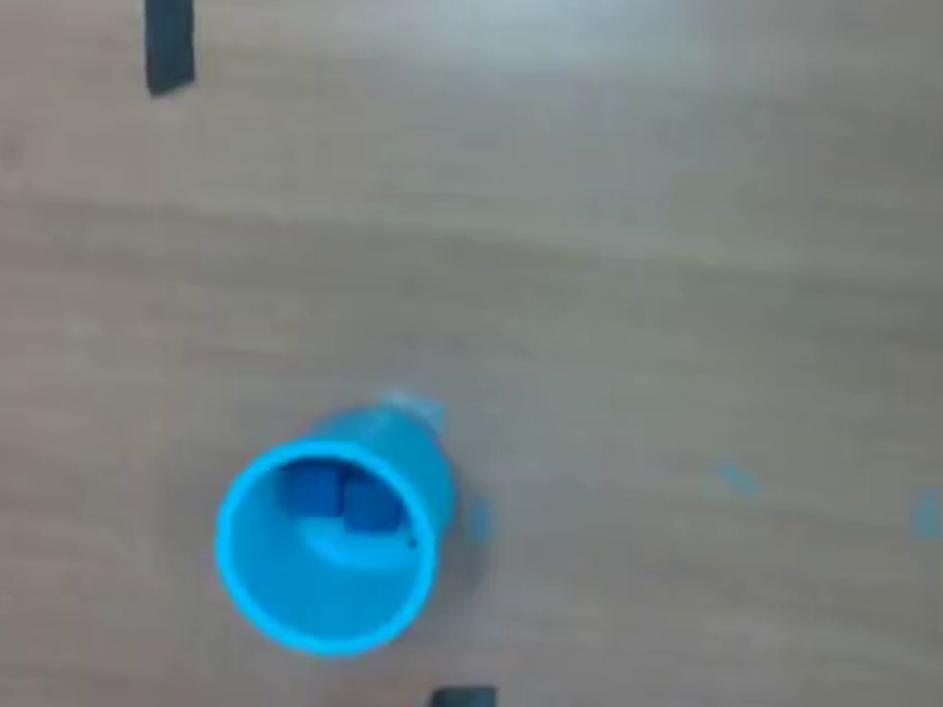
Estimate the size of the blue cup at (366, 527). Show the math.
True size ≈ 10.6 cm
Edge pixels: (217, 562), (451, 508)
Size in the image = √((451 - 217)² + (562 - 508)²) = 240 px
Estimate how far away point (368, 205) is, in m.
0.609
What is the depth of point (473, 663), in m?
0.655
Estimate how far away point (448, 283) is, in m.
0.613
